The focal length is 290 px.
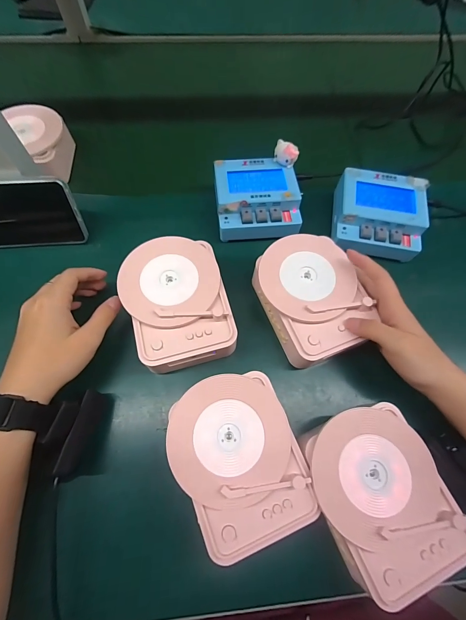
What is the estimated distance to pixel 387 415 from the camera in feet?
0.83

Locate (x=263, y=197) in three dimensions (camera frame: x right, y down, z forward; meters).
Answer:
(0.037, -0.135, 0.345)

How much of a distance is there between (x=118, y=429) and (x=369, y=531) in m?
0.23

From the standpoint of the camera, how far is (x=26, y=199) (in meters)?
0.46

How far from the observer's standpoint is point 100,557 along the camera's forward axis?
244mm

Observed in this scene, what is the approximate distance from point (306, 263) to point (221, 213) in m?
0.12

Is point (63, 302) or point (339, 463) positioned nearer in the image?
point (339, 463)

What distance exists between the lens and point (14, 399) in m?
0.22

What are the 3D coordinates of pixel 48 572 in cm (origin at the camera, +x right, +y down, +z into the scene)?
(-14.3, 20.4, 22.3)

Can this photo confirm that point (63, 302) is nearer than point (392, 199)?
Yes

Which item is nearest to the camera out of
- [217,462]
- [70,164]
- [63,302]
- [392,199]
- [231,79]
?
[217,462]

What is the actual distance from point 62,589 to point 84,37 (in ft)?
2.66

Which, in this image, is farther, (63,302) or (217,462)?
(63,302)

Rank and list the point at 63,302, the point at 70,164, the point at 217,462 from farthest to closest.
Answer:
1. the point at 70,164
2. the point at 63,302
3. the point at 217,462

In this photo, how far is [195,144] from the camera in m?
0.62

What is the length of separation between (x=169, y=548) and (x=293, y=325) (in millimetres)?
242

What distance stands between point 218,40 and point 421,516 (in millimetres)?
788

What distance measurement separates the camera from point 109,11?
0.66 metres

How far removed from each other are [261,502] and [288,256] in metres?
0.23

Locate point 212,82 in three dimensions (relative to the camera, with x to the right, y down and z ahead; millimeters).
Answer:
(-44, -486, 614)

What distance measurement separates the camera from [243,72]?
59.4cm

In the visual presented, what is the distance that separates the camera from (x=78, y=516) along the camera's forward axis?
242 mm

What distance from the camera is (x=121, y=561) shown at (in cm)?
25.2
